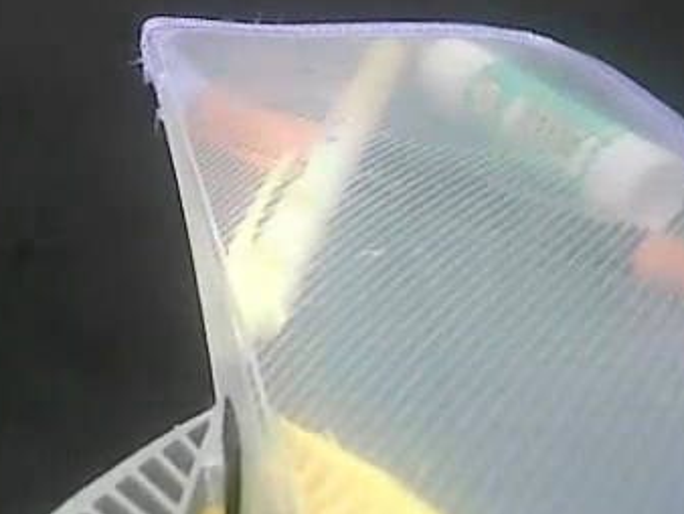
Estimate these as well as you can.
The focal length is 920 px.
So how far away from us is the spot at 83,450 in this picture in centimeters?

Close to 24.0 cm.

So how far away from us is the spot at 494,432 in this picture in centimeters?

Close to 19.4 cm.

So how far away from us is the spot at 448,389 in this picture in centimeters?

Close to 20.1 cm.

